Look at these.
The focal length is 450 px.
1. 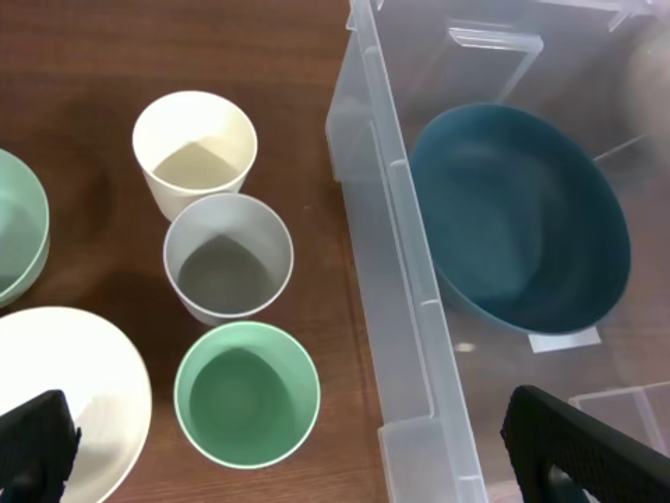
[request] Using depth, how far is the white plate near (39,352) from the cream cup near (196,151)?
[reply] 17.7cm
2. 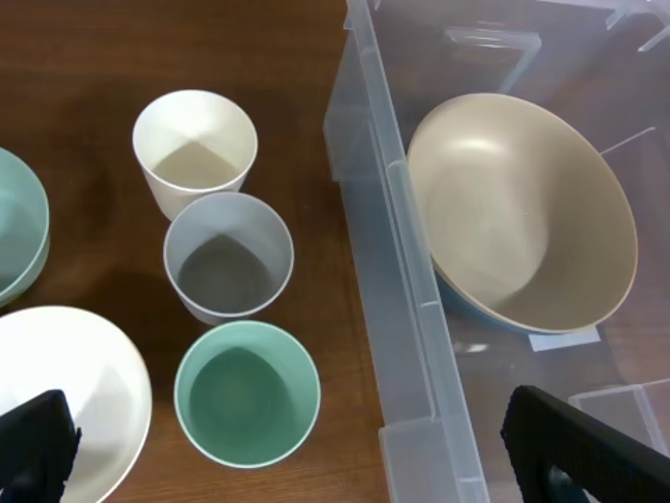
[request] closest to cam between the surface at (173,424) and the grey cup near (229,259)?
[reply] The surface at (173,424)
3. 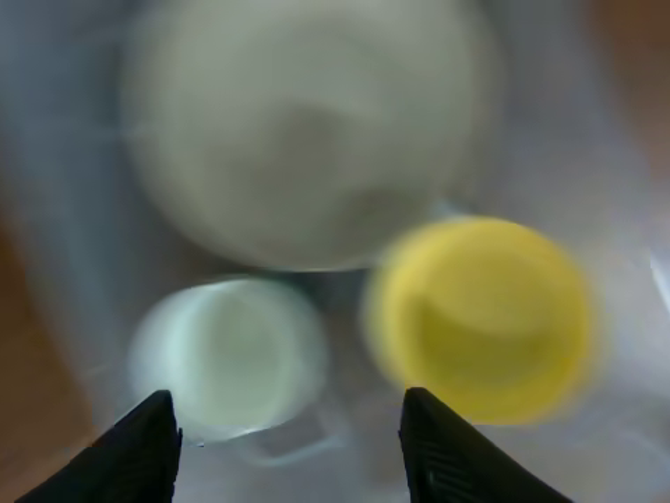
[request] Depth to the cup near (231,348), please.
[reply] 28.6cm
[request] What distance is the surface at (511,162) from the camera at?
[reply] 35.3cm
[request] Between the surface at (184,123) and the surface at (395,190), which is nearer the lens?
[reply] The surface at (184,123)
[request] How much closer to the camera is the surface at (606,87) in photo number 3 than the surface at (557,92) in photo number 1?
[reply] 10.5cm
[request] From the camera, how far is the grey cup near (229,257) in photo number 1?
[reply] 34.0cm
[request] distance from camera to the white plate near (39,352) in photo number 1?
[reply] 27.0cm
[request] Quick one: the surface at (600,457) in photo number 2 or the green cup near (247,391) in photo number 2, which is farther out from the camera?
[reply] The green cup near (247,391) in photo number 2
